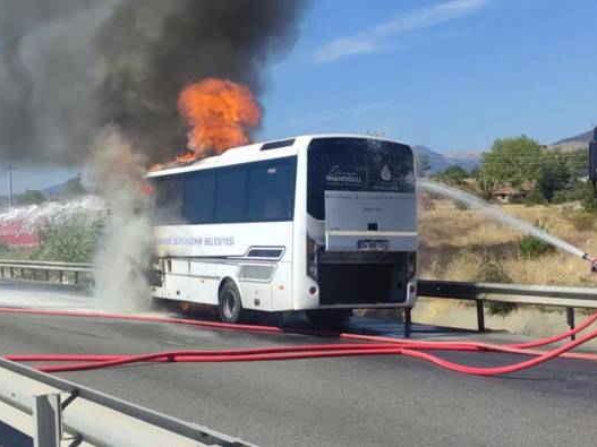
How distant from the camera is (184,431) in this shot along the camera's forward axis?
285cm

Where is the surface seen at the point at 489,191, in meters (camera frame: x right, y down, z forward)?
(13.81, -2.29, 57.38)

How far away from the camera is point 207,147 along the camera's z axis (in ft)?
57.2

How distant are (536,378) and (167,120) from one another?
13047 mm

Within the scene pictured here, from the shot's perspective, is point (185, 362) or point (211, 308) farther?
point (211, 308)

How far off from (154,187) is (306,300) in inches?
221

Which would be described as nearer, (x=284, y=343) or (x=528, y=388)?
(x=528, y=388)

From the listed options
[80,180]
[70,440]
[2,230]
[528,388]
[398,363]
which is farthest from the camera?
[2,230]

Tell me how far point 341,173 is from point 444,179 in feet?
146

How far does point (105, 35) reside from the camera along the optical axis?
20.1 metres

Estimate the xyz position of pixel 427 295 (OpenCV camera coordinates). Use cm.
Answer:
(230, 129, 1415)

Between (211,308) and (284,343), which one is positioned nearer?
(284,343)

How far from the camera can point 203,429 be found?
9.08 feet

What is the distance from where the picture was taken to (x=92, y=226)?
86.6 feet

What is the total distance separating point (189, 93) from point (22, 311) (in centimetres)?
639

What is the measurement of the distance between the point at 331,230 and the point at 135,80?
9.88 meters

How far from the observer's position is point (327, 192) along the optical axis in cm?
1188

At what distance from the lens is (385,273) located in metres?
12.8

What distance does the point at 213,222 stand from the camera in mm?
13921

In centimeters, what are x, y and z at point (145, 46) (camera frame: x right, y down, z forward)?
(-385, -445, 1987)

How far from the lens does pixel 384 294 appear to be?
12714mm

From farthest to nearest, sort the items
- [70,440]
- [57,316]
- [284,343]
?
[57,316] → [284,343] → [70,440]

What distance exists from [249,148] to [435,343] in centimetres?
479
